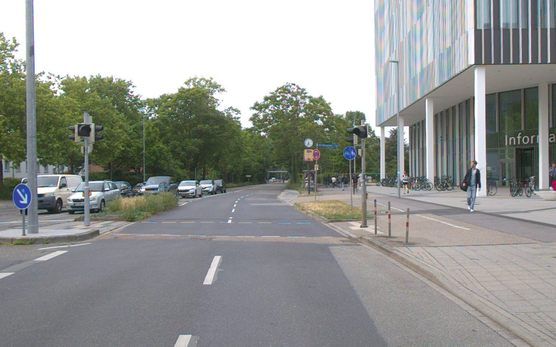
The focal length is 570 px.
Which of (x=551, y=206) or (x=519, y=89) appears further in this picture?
(x=519, y=89)

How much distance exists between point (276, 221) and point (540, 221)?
363 inches

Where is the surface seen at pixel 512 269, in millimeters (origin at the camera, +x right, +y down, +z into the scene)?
(3697, 1447, 8932)

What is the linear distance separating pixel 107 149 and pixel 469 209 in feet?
143

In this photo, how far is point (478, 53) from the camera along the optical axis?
36714 mm

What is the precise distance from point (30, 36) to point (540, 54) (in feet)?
104

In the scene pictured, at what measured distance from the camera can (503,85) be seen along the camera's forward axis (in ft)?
149

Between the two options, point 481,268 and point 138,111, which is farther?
point 138,111

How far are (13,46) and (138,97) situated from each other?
101 ft

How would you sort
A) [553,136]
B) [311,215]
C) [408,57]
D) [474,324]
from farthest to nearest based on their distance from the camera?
1. [408,57]
2. [553,136]
3. [311,215]
4. [474,324]

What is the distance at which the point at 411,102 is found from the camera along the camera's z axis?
2194 inches

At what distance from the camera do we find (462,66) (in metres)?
38.0

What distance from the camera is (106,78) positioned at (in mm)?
76416

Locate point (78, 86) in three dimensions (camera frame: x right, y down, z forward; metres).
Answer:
(-20.61, -8.61, 60.25)

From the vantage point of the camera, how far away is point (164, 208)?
27982 millimetres

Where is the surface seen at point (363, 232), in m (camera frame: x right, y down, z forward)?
(2.53, 1.67, 16.92)

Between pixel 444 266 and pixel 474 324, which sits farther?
pixel 444 266

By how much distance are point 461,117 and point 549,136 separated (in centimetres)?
1207

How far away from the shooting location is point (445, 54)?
140 feet

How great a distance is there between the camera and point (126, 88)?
76.4 m

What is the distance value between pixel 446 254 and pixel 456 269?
5.41 feet

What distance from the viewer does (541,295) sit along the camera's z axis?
7238mm

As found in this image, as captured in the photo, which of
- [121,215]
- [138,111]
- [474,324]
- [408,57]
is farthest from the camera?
[138,111]
